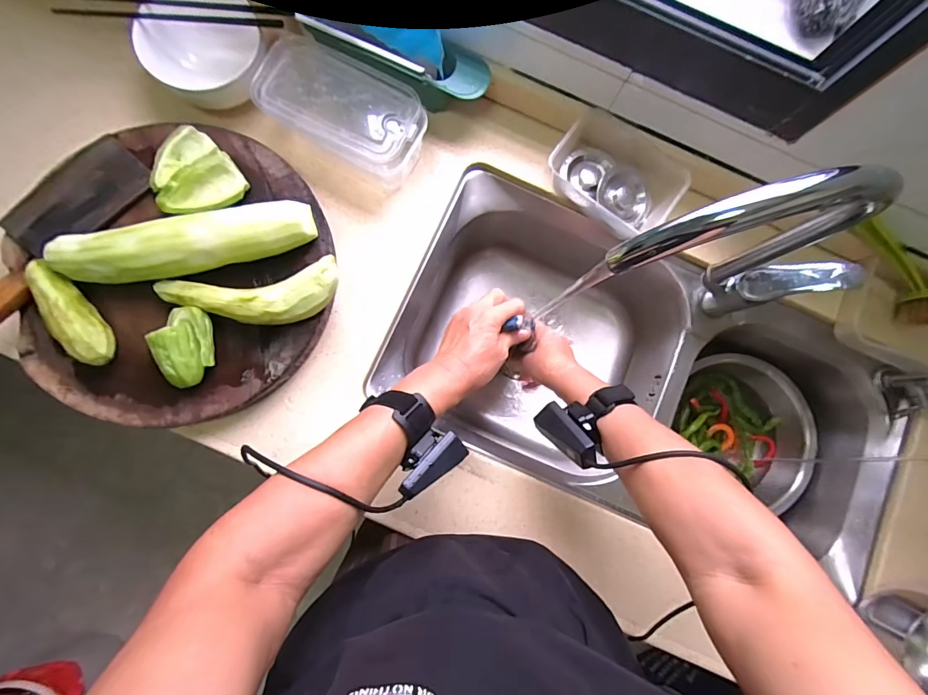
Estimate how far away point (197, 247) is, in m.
0.43
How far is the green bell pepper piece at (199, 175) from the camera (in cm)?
49.7
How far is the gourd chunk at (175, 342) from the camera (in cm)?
47.1
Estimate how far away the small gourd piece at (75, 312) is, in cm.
46.3
